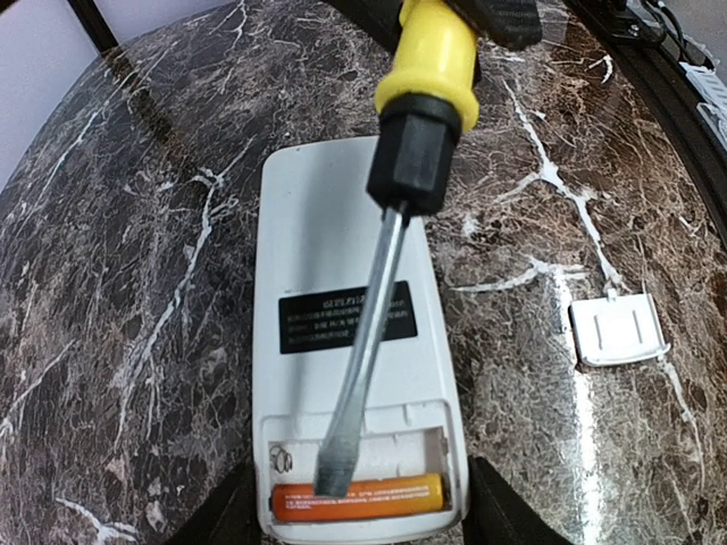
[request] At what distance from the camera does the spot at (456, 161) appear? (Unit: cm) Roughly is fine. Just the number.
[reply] 23
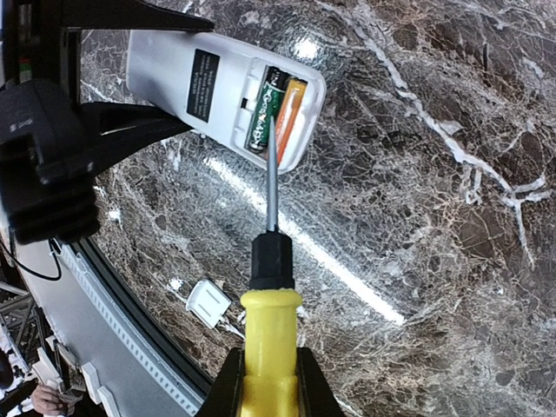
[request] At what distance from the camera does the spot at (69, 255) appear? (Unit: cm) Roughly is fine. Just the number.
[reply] 42
